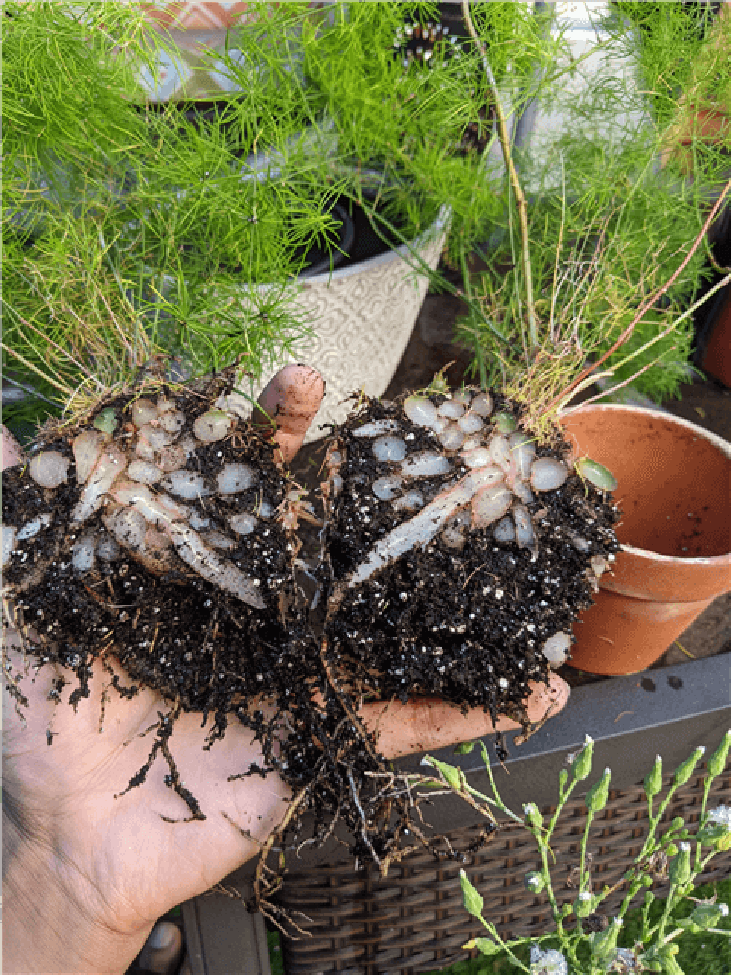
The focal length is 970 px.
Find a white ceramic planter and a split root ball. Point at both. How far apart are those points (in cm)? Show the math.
White ceramic planter: pixel (364, 322), depth ≈ 45.1 cm
Split root ball: pixel (457, 549), depth ≈ 32.8 cm
Offset in the image plane ≈ 10.2 cm
Depth offset = 45.1 − 32.8 = 12.3 cm
Straight-line distance = √(offset in the image plane² + depth offset²) = √(10.2² + 12.3²) = 16.0 cm
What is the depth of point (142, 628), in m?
0.333
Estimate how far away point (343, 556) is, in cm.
32.9
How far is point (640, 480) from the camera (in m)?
0.424
